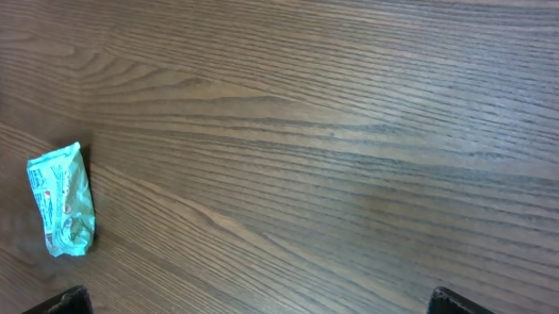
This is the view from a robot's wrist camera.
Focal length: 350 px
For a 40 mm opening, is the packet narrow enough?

No.

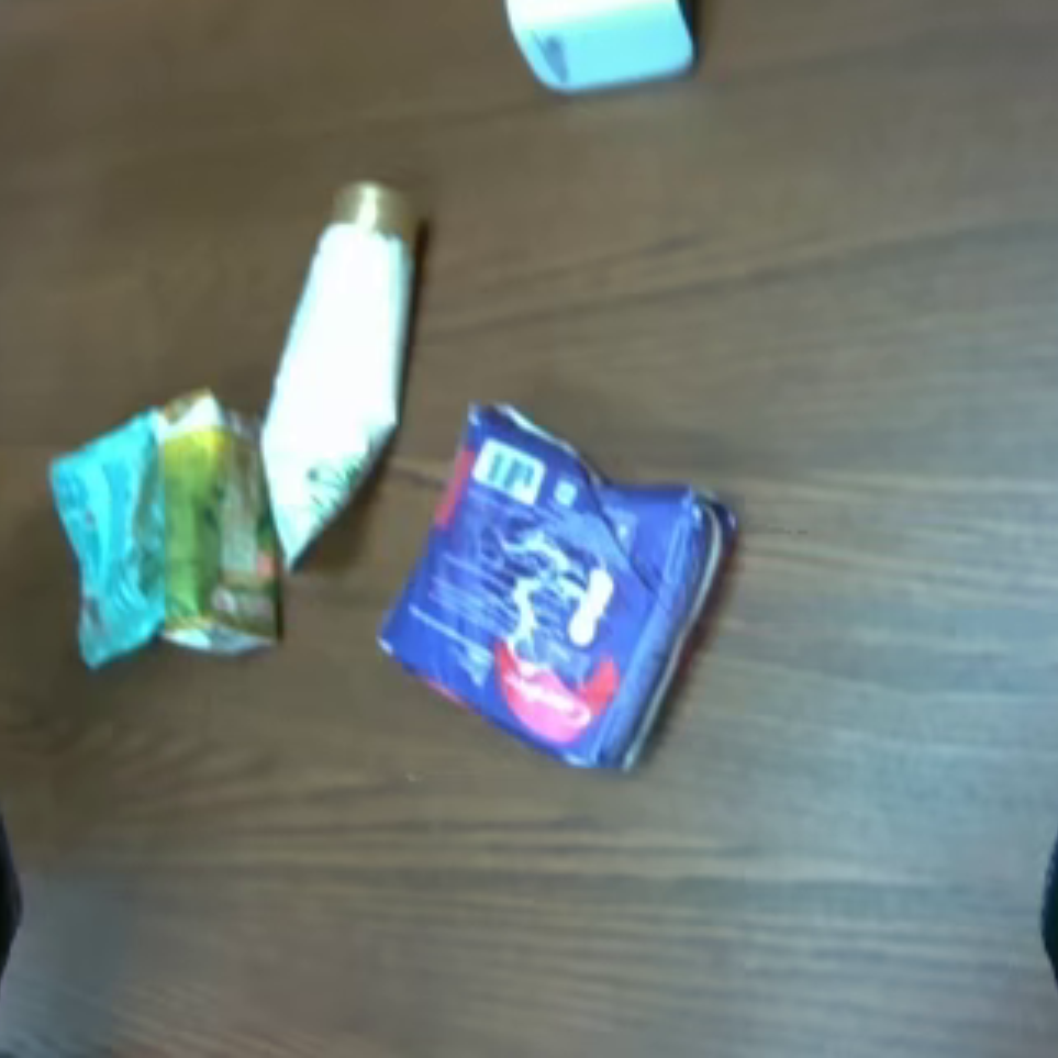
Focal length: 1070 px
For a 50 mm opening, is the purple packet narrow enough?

No.

